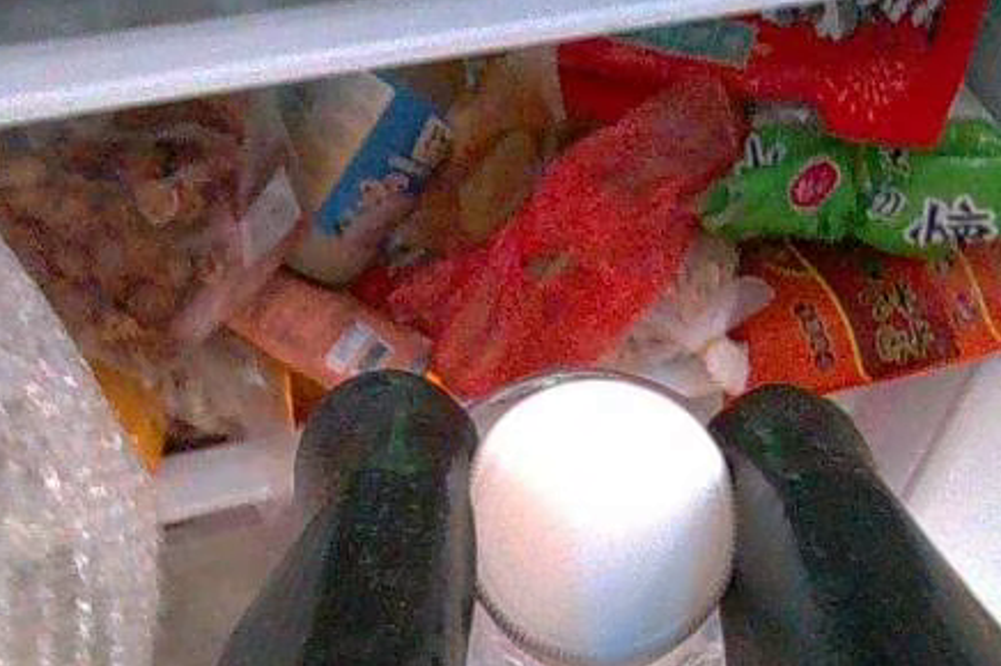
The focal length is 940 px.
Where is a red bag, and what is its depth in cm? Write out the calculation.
Pixel: (520, 306)
Opposite edges: (434, 364), (742, 136)
Apparent size = sqrt((742 - 434)**2 + (364 - 136)**2) = 383 px
True size ~ 15.6 cm
Depth = focal length * true size / apparent size = 940 * 15.6 / 383 = 38.3 cm
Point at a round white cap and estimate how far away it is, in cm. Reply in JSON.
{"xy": [602, 492], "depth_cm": 9.0}
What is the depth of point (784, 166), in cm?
37.4
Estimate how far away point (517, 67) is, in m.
0.371
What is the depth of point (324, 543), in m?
0.069
